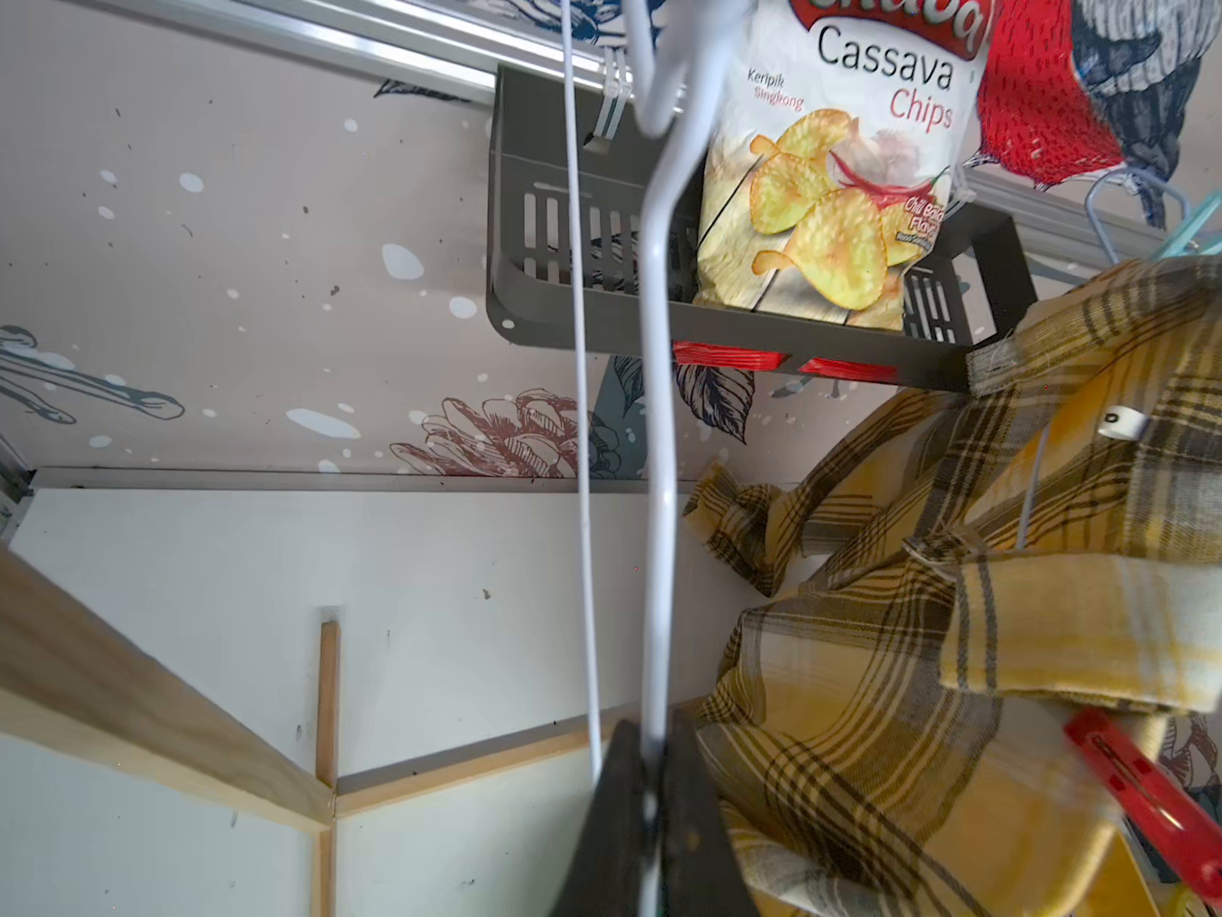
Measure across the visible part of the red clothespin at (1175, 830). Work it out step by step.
Real span ≈ 1.4 cm
Edges: (1157, 849), (1199, 806)
Span in the image = √((1199 - 1157)² + (849 - 806)²) = 60 px
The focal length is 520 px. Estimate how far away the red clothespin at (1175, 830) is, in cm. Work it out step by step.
Depth = focal length · real span / span in the image = 520 · 1.4 / 60 = 12.1 cm
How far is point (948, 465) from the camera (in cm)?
31.9
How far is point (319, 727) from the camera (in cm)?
41.1
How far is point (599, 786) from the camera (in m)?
0.068
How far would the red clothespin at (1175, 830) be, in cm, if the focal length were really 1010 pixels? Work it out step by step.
Depth = focal length · real span / span in the image = 1010 · 1.4 / 60 = 23.6 cm
